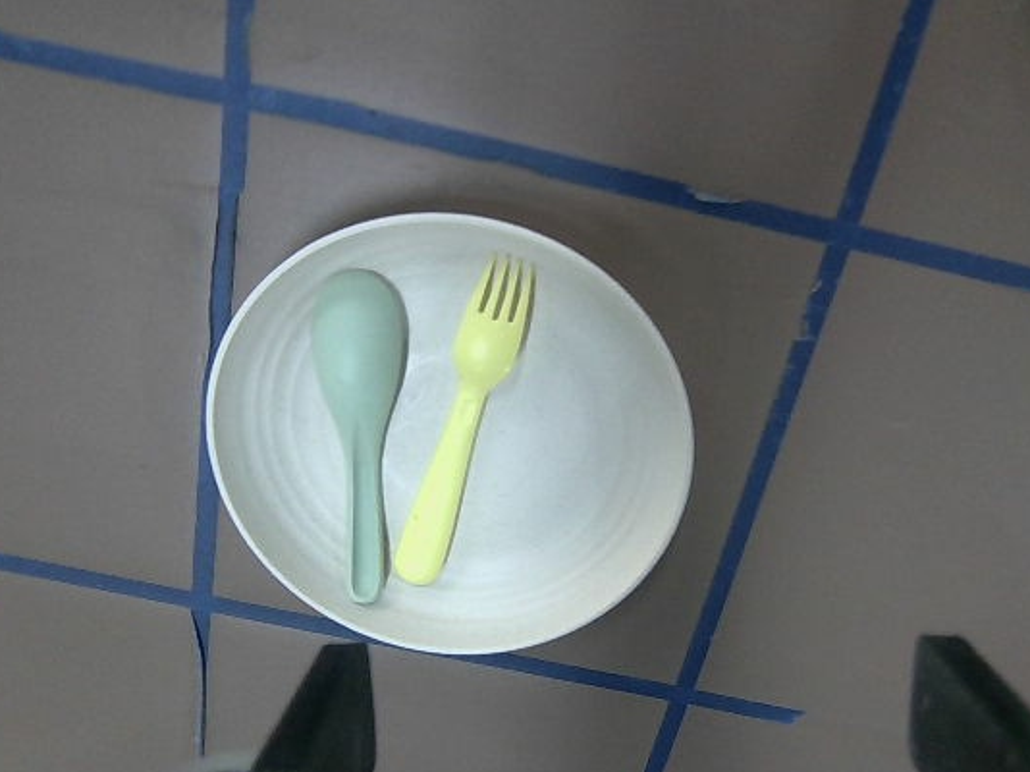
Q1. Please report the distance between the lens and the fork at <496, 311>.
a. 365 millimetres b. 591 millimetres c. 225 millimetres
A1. a. 365 millimetres

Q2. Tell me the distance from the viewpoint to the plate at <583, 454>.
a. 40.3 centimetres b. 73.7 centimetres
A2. a. 40.3 centimetres

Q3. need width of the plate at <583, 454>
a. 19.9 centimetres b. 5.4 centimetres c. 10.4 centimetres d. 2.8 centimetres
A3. a. 19.9 centimetres

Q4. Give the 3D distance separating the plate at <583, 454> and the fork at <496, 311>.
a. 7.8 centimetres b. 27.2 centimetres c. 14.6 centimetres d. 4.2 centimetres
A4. a. 7.8 centimetres

